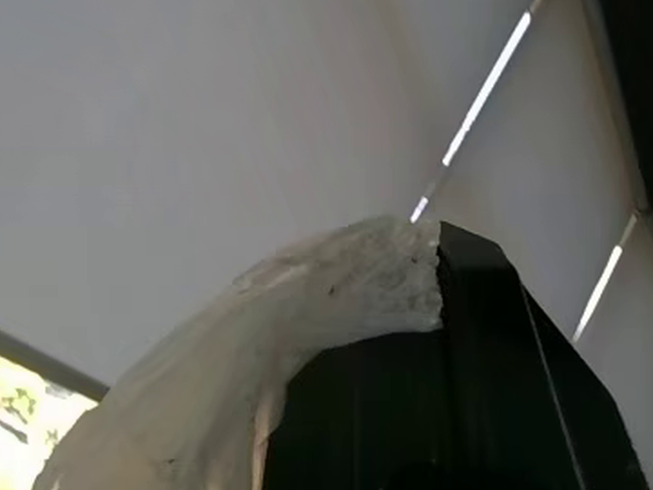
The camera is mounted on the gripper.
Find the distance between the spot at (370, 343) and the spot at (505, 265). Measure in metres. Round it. 0.02 metres
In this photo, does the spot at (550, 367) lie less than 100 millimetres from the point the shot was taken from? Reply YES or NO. YES
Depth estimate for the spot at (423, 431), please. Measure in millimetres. 66 millimetres
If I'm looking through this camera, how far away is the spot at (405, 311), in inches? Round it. 3 inches
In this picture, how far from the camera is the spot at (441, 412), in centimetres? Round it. 7 centimetres
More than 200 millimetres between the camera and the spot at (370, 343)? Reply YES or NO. NO
